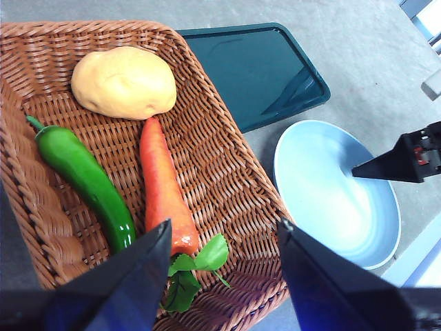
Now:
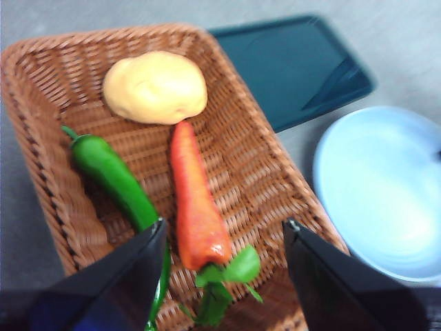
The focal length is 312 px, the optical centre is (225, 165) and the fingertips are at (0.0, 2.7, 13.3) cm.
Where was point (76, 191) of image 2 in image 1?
[41, 182]
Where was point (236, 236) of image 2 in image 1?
[202, 230]
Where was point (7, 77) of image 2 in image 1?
out of view
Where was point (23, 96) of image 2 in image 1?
out of view
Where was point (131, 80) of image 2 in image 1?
[102, 73]
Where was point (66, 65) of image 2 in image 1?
[32, 54]
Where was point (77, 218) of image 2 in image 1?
[44, 208]
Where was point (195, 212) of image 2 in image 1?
[165, 205]
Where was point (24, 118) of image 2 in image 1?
out of view
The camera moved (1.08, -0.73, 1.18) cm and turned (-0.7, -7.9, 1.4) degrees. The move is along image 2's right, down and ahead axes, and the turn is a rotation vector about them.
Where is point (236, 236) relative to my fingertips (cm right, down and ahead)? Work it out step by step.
In image 1: (202, 230)
Lens distortion: small
Corrected for the turn = (202, 230) rotated by (0.7, 7.9, -1.4) degrees = (247, 226)
Disparity in x = 247 − 236 = 11 px
Pixels from centre = 247 − 225 = 22 px
Depth = (focal length × move right − pixels from centre × move ahead) / disparity = (312 × 1.08 − 22 × 1.18) / 11 = (336.96 − 25.96) / 11 = 311 / 11 = 28.3 cm
Right of the camera = (x − centre x) × depth / focal length = (236 − 225) × 28.3 / 312 = 1.0 cm
Down from the camera = (y − centre y) × depth / focal length = (236 − 165) × 28.3 / 312 = 6.4 cm
From the fingertips = (right, down, depth) − fingertips = (1.0, 6.4, 28.3) − (0.0, 2.7, 13.3) = (1.0, 3.7, 15.0) cm
Is that point where the fingertips would close? no
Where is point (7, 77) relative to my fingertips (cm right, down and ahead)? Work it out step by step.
In image 1: out of view, so can't triangulate
Depth ≈ 23.7 cm
Right of the camera = (x − centre x) × depth / focal length = (7 − 225) × 23.7 / 312 = -16.6 cm
Down from the camera = (y − centre y) × depth / focal length = (77 − 165) × 23.7 / 312 = -6.7 cm
From the fingertips = (right, down, depth) − fingertips = (-16.6, -6.7, 23.7) − (0.0, 2.7, 13.3) = (-16.6, -9.4, 10.4) cm
Is that point where the fingertips would close? no
